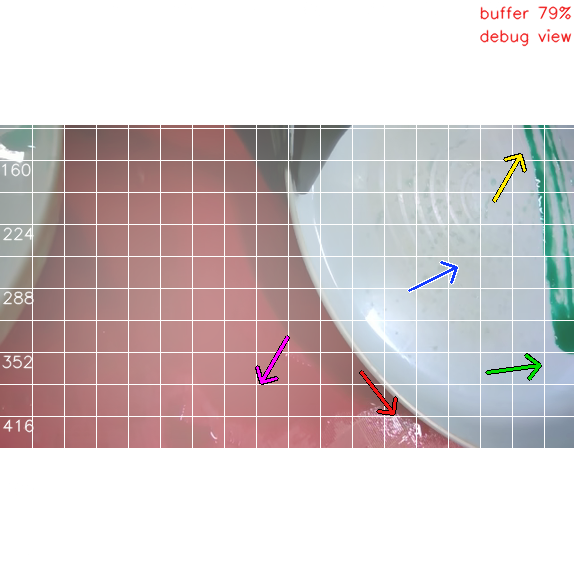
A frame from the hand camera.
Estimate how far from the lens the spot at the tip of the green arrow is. 109 millimeters
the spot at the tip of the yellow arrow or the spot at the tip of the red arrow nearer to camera The spot at the tip of the red arrow
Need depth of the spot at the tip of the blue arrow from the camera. 110 millimeters
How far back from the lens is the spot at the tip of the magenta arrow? 89 millimeters
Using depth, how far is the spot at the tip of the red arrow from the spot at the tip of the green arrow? 62 millimeters
